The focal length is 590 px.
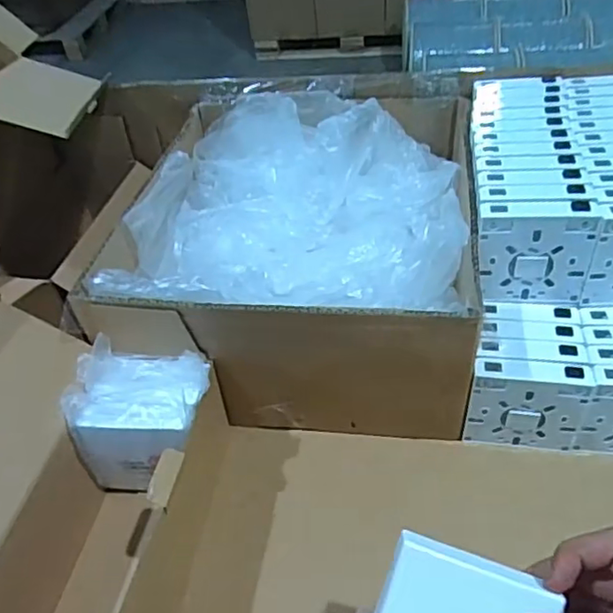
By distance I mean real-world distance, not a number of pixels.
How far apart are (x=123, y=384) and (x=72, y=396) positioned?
0.122ft

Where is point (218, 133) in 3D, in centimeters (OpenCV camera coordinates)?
(-8.8, -17.4, 59.3)

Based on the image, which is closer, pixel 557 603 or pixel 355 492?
pixel 557 603

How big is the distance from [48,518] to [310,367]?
0.719 ft

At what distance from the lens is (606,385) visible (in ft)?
1.423

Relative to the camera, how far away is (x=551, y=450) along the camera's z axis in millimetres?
490

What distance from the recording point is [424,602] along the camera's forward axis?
29.9cm

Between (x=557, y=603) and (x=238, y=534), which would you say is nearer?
(x=557, y=603)

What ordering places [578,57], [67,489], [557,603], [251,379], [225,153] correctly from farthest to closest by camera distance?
[578,57] → [225,153] → [251,379] → [67,489] → [557,603]

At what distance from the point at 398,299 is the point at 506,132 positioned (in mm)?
201

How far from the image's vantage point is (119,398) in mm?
425

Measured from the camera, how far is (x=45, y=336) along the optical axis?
0.473 m

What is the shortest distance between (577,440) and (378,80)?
408 millimetres

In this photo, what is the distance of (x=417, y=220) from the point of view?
0.493 meters

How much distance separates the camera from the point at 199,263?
494 mm

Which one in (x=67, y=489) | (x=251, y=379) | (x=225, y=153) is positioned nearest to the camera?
(x=67, y=489)

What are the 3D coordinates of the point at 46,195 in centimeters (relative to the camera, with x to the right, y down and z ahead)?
(-31.9, -13.5, 72.2)

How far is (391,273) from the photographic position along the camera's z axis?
1.618 feet

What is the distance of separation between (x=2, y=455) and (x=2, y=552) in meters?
0.078

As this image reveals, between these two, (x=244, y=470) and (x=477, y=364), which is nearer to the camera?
(x=477, y=364)

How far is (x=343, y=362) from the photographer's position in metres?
0.463

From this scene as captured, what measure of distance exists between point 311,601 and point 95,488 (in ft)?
0.627

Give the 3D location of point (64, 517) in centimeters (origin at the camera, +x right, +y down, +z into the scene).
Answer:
(-17.8, 15.5, 43.0)
